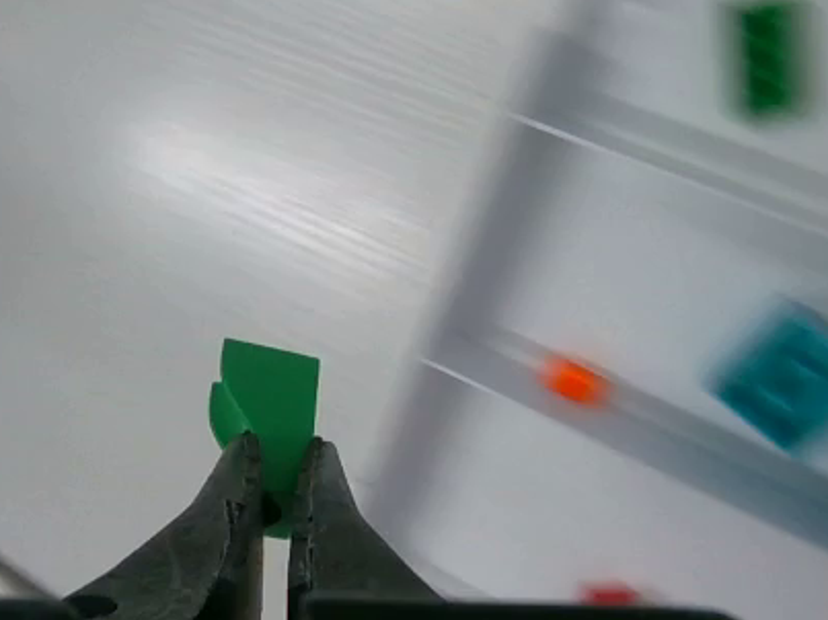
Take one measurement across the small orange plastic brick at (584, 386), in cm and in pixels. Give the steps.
Actual size ~ 2.2 cm
Endpoints: (545, 369), (607, 396)
Size in pixels = sqrt((607 - 545)**2 + (396 - 369)**2) = 68 px
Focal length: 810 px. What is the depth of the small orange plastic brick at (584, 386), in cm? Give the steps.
Distance = focal length * actual size / size in pixels = 810 * 2.2 / 68 = 26.2 cm
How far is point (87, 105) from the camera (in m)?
0.334
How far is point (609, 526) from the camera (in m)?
0.283
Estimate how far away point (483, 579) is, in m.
0.311
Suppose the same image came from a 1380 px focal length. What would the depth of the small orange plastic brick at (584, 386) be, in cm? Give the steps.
Distance = focal length * actual size / size in pixels = 1380 * 2.2 / 68 = 44.6 cm
